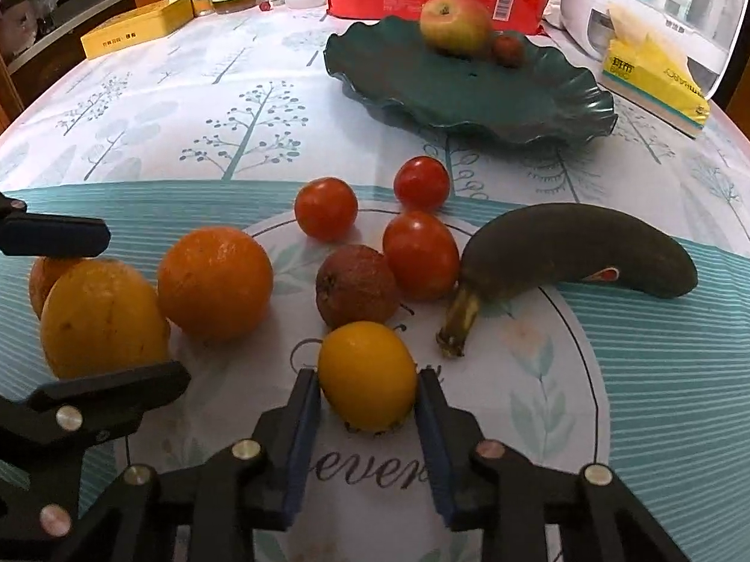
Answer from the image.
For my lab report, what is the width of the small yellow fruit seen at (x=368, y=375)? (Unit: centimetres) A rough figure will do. 3 cm.
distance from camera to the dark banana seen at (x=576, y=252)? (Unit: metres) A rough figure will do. 0.14 m.
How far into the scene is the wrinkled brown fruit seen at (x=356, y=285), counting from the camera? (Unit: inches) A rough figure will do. 5 in.
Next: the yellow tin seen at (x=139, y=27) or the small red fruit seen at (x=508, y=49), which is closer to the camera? The small red fruit.
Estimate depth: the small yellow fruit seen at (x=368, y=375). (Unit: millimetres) 107 mm.
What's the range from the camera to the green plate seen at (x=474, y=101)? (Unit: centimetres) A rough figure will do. 24 cm.
